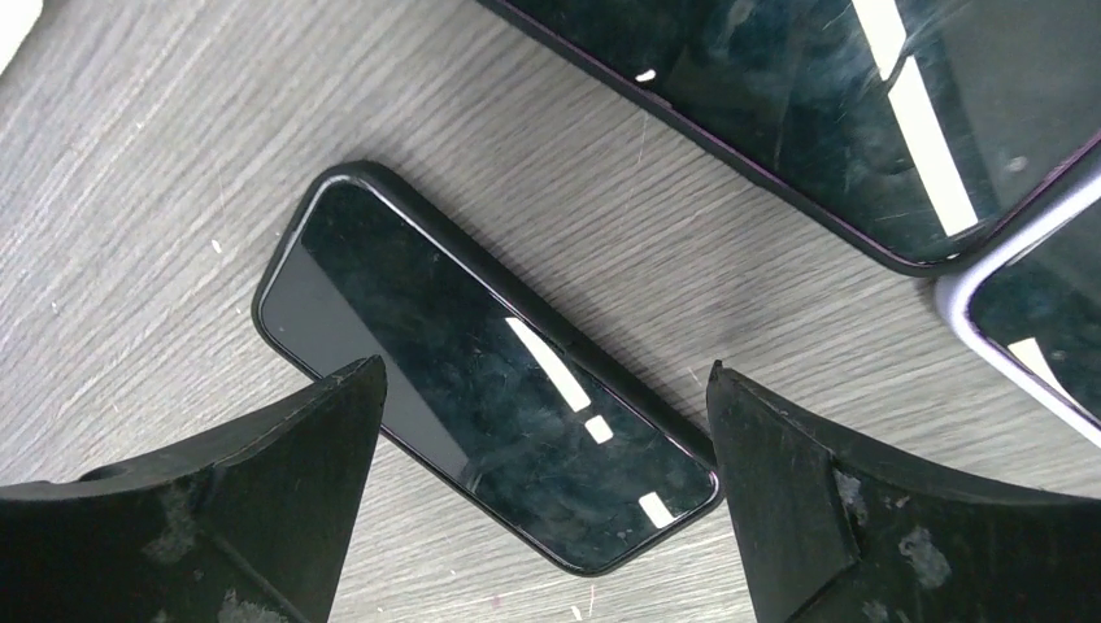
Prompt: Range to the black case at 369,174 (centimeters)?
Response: approximately 15.2 cm

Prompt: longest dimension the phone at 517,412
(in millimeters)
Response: approximately 153 mm

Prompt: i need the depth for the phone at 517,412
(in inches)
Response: approximately 6.9 in

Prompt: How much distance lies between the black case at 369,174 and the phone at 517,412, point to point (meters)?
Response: approximately 0.082 m

